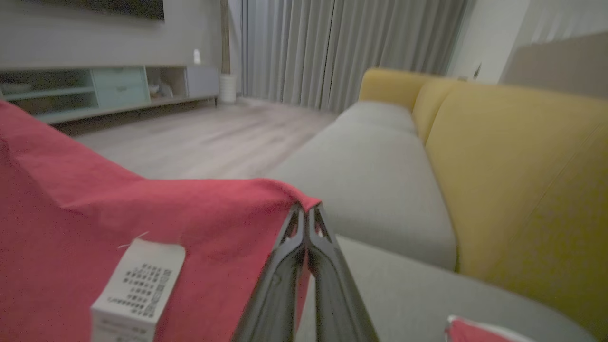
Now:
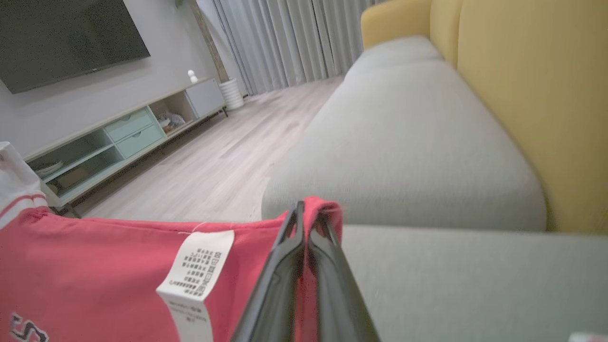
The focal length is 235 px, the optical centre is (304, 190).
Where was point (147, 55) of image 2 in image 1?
[161, 18]
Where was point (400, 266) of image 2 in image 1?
[360, 262]
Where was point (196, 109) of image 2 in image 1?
[189, 88]
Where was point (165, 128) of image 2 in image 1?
[152, 94]
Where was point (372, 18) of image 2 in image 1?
[373, 78]
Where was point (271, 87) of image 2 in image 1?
[266, 96]
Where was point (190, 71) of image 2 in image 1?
[196, 51]
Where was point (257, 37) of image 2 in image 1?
[270, 48]
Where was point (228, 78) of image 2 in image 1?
[229, 72]
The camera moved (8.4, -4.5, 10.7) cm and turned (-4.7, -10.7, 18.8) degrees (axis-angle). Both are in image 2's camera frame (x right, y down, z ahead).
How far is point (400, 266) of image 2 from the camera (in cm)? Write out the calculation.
Same point in image 1: (360, 262)
Lens distortion: small
Corrected for the turn = (360, 262) rotated by (4.7, 10.7, -18.8) degrees = (426, 216)
Parallax in y = 216 - 266 = -50 px
Pixels from centre = 216 - 190 = 26 px
Depth = (focal length × move down - pixels from centre × move ahead) / parallax = (235 × (-4.5) - 26 × 10.7) / (-50) = (-1057.5 - 278.2) / (-50) = -1335.7 / (-50) = 26.7 cm
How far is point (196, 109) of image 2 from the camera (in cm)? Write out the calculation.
Same point in image 1: (189, 88)
Lens distortion: small
Corrected for the turn = (189, 88) rotated by (4.7, 10.7, -18.8) degrees = (208, 108)
Parallax in x = 208 - 196 = 12 px
Pixels from centre = 208 - 304 = -96 px
Depth = (focal length × move right - pixels from centre × move ahead) / parallax = (235 × 8.4 - (-96) × 10.7) / 12 = (1974 - (-1027.2)) / 12 = 3001.2 / 12 = 250.1 cm
